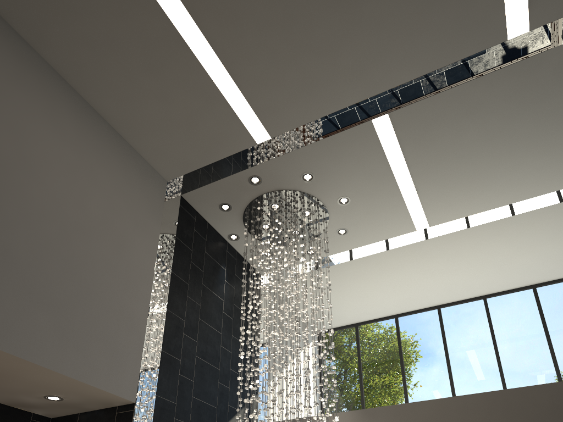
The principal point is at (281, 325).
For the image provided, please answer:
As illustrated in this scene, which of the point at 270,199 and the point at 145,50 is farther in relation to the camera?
the point at 270,199

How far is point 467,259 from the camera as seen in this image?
8.13 metres

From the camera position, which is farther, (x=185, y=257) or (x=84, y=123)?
(x=185, y=257)

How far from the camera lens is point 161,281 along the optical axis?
19.4ft

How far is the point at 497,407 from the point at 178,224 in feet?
16.1

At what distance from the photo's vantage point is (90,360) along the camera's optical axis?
4647mm

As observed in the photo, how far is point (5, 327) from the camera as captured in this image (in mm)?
3908

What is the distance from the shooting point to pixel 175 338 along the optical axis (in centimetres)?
592

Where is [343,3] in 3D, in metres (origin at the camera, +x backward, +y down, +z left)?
(-4.43, -3.01, -0.58)

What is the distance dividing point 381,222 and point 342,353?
11.9ft

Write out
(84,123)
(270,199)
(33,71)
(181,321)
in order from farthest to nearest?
(270,199) > (181,321) > (84,123) > (33,71)

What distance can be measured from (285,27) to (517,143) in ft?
10.6

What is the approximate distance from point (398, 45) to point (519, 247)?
14.4ft

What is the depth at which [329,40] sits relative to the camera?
15.6 feet

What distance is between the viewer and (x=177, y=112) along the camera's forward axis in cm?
550

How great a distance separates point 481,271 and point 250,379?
15.0ft

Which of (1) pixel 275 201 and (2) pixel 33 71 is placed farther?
(1) pixel 275 201

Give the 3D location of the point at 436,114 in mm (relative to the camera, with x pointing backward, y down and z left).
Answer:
(-5527, -2453, -1811)

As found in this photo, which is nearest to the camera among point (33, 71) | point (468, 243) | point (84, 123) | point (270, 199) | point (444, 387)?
point (33, 71)

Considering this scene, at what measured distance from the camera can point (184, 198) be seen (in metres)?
6.78

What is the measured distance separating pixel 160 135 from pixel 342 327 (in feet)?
19.3

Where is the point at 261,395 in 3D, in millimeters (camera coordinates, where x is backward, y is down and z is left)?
(-7627, 1144, 323)

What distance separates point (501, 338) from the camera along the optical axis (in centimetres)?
875
